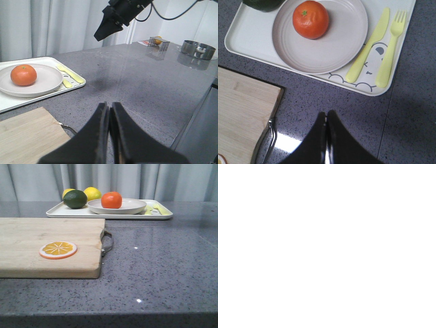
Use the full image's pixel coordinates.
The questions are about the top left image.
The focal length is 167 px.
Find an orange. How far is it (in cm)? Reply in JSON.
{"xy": [23, 74], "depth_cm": 49.4}
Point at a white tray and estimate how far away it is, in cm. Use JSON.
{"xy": [41, 97], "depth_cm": 47.5}
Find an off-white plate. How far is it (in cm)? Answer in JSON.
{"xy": [51, 82], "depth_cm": 57.7}
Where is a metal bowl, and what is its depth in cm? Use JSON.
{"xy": [198, 49], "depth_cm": 125.8}
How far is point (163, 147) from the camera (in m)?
0.065
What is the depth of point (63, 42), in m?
0.860
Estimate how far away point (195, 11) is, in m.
1.427
